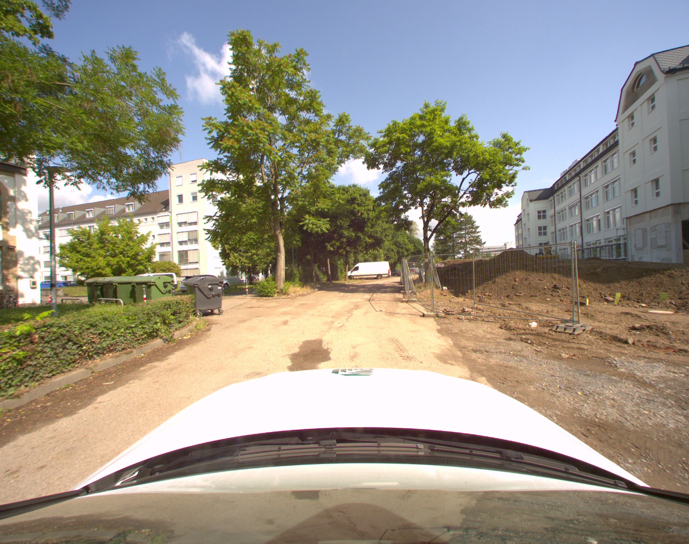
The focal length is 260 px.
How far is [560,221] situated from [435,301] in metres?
63.5

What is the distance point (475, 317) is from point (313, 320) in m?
4.89

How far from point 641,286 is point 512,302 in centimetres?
440

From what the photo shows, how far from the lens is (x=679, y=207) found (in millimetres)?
22127

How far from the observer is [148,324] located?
16.9 ft

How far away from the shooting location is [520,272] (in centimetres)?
1202

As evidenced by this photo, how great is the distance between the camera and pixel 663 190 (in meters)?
22.6

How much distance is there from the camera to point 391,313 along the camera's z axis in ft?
28.7

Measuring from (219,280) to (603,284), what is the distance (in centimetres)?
1487

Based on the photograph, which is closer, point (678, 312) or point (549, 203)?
point (678, 312)

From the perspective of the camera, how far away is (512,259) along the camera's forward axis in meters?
12.9

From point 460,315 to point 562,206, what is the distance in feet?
208

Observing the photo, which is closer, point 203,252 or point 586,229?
point 203,252

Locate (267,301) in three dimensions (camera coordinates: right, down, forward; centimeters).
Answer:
(-422, 159, 1334)

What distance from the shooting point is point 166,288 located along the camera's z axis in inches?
455

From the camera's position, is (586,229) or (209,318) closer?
(209,318)

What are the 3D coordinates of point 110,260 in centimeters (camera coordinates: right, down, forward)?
(-2631, -105, 2839)

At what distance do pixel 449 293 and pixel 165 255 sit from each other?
48072 millimetres

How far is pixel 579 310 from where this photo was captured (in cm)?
785

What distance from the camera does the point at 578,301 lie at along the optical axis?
8.99 meters

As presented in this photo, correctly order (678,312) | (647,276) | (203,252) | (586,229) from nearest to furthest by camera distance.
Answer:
(678,312) < (647,276) < (203,252) < (586,229)

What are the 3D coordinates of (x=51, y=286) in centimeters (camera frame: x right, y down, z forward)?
(-1794, 95, 1553)

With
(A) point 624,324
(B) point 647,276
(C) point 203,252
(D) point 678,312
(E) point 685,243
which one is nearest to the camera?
(A) point 624,324
